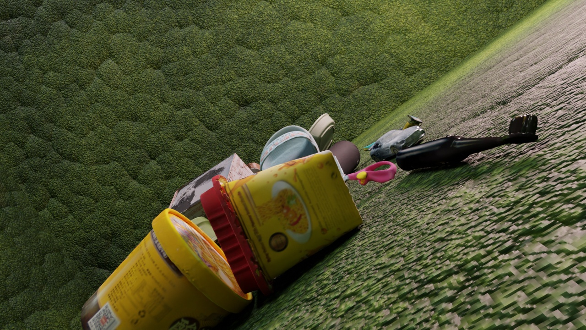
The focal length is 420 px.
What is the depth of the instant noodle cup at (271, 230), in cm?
40.7
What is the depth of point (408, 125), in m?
0.837
